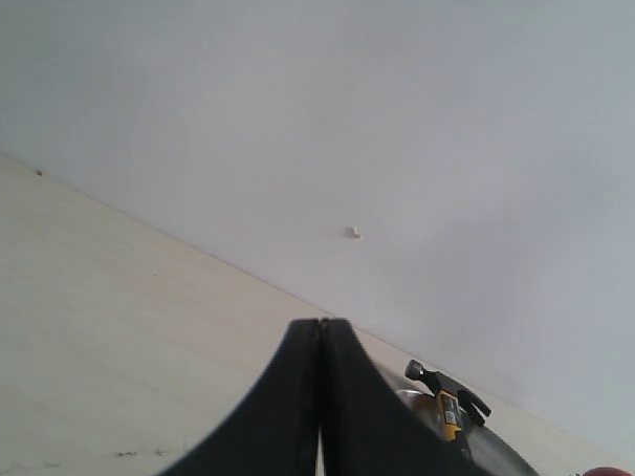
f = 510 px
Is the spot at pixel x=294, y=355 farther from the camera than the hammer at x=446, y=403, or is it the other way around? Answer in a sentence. That would be the hammer at x=446, y=403.
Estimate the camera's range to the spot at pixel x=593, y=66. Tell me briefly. Close to 0.588 m.
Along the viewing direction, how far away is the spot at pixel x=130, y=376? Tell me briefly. About 0.443 m.
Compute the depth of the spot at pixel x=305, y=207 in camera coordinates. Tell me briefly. Looks like 0.672 m.
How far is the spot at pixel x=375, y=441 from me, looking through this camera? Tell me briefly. Estimated at 0.071 m.
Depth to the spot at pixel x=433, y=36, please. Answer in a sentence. That's 0.579 m.
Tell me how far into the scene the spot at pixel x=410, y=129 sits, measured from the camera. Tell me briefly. Roughly 0.624 m.
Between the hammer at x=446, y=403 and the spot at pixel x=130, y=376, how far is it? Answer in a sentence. I'd say 0.378 m.
